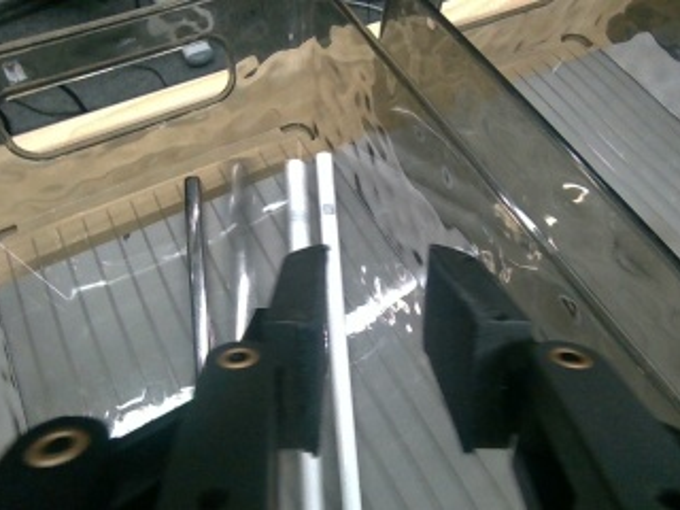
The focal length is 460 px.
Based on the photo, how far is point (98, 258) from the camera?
0.608 feet

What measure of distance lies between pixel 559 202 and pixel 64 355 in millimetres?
177

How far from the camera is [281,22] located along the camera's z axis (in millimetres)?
172

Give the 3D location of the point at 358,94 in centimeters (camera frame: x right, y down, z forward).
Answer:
(0.7, -6.0, 17.1)

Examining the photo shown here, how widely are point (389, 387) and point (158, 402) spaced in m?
0.08

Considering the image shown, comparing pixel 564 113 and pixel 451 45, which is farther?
pixel 564 113

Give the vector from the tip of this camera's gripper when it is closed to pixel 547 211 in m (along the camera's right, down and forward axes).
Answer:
(0.056, -0.021, 0.030)

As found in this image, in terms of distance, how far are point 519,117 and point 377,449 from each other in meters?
0.12

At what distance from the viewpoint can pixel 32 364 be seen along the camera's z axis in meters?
0.17

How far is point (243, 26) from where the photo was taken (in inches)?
6.54

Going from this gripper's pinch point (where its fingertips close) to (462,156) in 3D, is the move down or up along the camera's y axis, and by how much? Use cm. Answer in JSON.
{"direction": "up", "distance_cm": 3.5}

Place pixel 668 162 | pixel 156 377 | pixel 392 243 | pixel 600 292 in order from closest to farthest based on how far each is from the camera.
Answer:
pixel 600 292 → pixel 156 377 → pixel 392 243 → pixel 668 162

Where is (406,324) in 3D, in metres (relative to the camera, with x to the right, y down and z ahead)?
(0.026, 0.027, 0.181)

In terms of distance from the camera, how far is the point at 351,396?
0.17m

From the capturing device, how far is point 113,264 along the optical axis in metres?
0.18

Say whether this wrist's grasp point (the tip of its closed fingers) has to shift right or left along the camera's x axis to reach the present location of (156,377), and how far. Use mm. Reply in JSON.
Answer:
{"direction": "left", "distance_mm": 75}

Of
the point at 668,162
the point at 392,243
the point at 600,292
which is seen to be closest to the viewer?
the point at 600,292

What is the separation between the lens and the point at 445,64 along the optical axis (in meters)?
0.16

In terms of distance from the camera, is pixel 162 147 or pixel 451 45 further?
pixel 162 147

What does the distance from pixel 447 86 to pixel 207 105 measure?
9.7 centimetres

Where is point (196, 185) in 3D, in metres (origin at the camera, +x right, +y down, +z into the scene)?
(-0.063, -0.030, 0.202)

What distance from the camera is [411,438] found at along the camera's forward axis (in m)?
0.16

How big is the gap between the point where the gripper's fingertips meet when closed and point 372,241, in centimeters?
8.4

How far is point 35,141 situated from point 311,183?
0.11 m

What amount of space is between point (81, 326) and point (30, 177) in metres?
0.06

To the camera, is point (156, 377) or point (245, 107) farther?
point (245, 107)

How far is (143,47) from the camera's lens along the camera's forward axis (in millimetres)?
153
